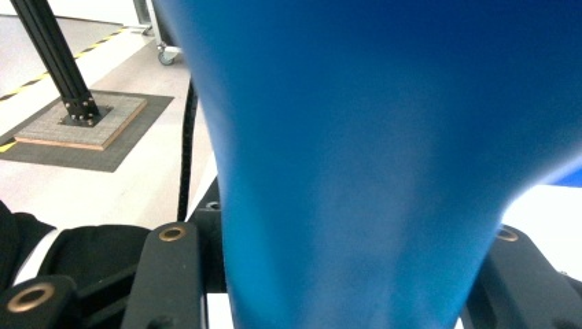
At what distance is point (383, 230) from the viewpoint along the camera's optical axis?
0.183 feet

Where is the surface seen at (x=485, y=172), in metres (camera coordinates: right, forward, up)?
(0.033, 0.049, -0.001)

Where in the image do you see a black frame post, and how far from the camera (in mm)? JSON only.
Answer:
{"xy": [50, 58], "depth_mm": 1221}

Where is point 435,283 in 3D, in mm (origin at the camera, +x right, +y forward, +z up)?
(31, 64, -25)

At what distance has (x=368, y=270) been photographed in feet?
0.202

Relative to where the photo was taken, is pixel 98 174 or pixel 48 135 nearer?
pixel 98 174

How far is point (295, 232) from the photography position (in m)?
0.058

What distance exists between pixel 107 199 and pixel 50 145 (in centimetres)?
48.0

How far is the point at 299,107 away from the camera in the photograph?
45 millimetres

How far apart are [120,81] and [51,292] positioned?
1.982m

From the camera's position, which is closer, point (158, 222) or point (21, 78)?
point (158, 222)

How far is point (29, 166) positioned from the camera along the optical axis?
3.860ft

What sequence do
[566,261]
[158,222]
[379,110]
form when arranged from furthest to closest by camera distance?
[158,222] > [566,261] > [379,110]

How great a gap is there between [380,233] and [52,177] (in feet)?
4.683

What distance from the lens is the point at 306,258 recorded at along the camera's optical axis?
0.061m

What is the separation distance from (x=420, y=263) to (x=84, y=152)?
1486 mm

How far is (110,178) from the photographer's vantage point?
113.9 centimetres

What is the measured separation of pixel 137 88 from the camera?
1.671 meters
